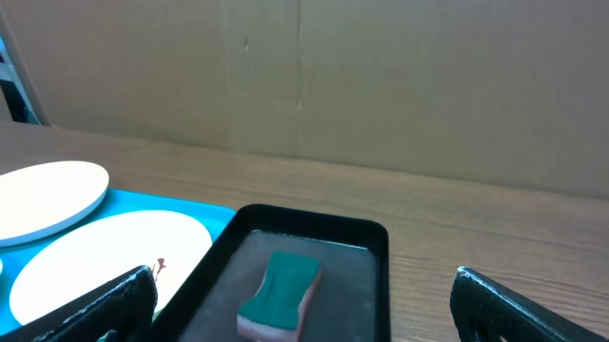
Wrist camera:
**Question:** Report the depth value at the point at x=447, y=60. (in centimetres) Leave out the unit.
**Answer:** 49.8

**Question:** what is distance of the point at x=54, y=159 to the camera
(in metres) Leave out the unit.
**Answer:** 0.617

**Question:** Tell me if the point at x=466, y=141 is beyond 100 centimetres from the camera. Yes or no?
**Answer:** no

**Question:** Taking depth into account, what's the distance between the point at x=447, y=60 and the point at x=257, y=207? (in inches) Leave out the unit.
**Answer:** 15.1

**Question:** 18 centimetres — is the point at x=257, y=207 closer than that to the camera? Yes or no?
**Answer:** no

